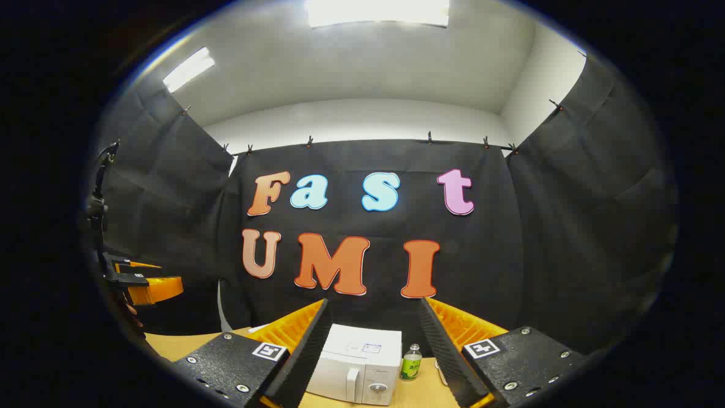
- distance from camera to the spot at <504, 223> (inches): 29.5
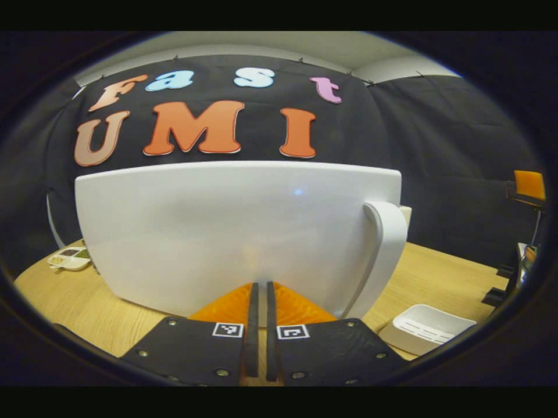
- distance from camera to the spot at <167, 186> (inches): 5.2
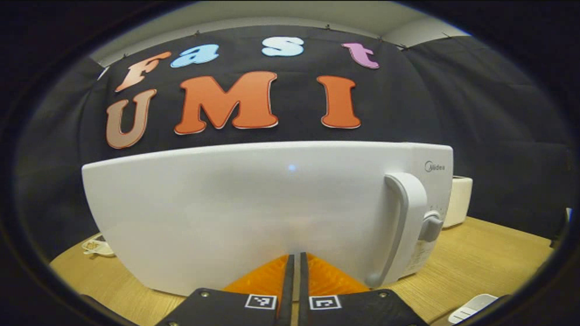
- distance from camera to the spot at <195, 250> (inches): 6.0
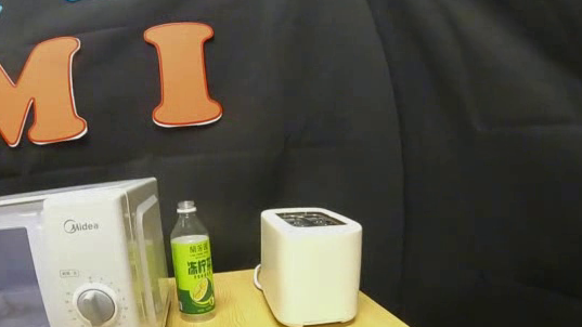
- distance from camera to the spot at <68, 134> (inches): 25.0
